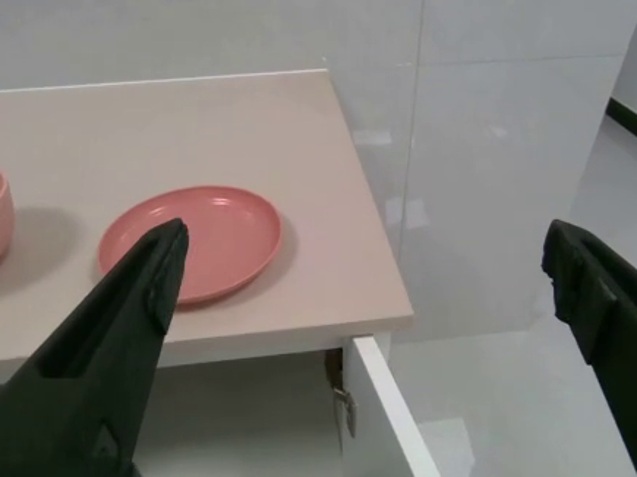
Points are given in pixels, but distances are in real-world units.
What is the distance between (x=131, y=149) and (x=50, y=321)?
29.1 cm

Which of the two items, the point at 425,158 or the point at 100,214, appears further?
the point at 425,158

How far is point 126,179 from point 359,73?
0.491 metres

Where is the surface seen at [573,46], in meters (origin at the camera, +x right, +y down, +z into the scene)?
(0.484, -0.366, 0.889)

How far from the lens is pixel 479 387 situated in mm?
1144

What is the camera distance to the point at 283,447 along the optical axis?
0.675 meters

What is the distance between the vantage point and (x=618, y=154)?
181.2 centimetres

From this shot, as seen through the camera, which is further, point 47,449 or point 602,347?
point 602,347

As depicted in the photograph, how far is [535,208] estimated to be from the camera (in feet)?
3.750

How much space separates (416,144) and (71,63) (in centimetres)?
64.9

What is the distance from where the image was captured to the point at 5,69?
2.641 ft

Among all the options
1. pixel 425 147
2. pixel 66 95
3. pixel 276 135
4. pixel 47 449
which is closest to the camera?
pixel 47 449

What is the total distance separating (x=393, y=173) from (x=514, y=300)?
0.611 m

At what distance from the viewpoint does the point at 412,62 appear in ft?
2.876

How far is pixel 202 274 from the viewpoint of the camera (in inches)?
17.39

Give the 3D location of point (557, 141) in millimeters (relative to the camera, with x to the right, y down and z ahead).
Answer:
(521, -212, 1023)

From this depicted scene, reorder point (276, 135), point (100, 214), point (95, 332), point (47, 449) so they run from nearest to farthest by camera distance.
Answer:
1. point (47, 449)
2. point (95, 332)
3. point (100, 214)
4. point (276, 135)

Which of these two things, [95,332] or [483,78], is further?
[483,78]

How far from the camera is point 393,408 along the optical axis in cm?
34.7

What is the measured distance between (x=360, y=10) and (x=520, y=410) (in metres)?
0.934

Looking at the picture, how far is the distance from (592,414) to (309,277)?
0.993 m

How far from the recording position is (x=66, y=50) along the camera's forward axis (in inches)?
31.38

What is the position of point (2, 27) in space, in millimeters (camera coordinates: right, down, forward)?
(-495, -332, 764)
